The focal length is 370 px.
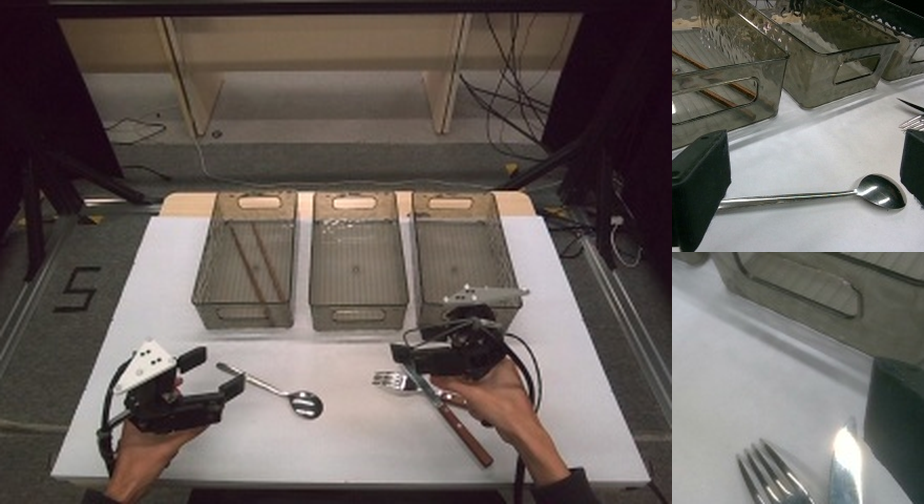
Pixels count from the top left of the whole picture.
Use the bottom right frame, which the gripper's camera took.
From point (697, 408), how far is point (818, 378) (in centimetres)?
7.8

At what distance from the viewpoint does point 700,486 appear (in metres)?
0.208

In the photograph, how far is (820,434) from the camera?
21.4 cm

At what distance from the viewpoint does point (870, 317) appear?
0.645ft

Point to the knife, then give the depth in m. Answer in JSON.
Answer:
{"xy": [846, 496], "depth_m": 0.189}

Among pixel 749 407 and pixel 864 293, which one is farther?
pixel 749 407

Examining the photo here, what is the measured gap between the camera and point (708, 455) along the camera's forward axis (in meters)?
0.216

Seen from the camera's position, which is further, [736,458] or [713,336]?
[713,336]

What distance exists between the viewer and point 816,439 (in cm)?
21.3

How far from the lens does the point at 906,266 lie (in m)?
0.259

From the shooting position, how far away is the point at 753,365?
0.241 metres

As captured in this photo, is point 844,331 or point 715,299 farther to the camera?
point 715,299

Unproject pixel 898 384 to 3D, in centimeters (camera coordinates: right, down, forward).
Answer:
(2.2, 0.1, 9.1)

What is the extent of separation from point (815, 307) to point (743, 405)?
0.072 m

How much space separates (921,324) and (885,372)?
9.8 centimetres

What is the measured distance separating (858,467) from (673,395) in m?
0.122

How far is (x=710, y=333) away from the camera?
25.9 centimetres

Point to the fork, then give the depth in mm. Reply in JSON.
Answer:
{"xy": [784, 501], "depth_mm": 188}

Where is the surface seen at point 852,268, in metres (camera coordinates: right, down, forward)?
(0.024, -0.049, 0.171)
